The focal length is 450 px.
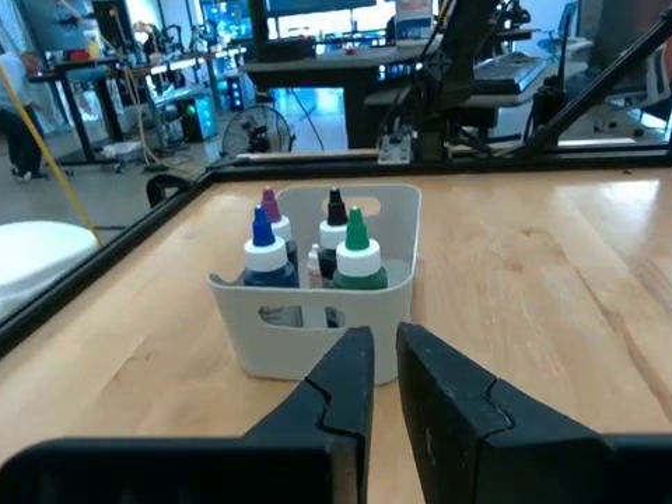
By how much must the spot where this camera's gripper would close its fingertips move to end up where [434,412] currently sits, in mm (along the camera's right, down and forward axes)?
(6, 7, -32)

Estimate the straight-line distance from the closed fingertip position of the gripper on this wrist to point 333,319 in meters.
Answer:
0.186

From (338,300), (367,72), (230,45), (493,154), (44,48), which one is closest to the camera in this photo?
(338,300)

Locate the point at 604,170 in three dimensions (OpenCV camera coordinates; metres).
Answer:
(0.395, -0.121, 0.664)

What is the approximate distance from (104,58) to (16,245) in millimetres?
2946

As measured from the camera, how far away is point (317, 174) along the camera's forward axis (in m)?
0.758

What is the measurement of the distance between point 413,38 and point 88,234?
1.059m

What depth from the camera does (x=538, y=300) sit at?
38.5 centimetres

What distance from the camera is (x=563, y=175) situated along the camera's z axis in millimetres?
662

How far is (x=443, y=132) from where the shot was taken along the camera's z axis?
70.3 centimetres

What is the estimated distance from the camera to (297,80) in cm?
119.6

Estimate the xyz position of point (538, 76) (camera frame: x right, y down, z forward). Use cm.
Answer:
(43.7, -37.9, 97.6)

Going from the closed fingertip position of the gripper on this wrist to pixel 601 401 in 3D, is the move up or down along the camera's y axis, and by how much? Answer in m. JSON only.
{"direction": "down", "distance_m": 0.073}

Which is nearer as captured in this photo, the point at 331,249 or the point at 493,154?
the point at 331,249

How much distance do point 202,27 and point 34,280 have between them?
3767mm

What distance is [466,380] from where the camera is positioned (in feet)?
0.245

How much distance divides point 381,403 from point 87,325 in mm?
285

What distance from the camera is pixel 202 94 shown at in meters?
4.244

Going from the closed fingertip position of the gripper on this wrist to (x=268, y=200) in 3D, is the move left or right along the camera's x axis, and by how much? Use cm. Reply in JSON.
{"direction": "left", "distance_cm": 5.7}

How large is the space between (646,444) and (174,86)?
15.284 ft

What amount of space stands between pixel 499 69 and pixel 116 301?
37.15 inches

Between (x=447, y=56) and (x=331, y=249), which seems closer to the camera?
(x=331, y=249)

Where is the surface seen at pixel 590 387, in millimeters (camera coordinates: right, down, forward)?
(165, 88, 291)

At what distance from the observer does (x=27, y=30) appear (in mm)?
3518

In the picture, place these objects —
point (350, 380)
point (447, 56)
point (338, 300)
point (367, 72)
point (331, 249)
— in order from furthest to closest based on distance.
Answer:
point (367, 72) > point (447, 56) > point (331, 249) > point (338, 300) > point (350, 380)

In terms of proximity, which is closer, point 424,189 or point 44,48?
point 424,189

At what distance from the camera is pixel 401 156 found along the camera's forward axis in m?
0.743
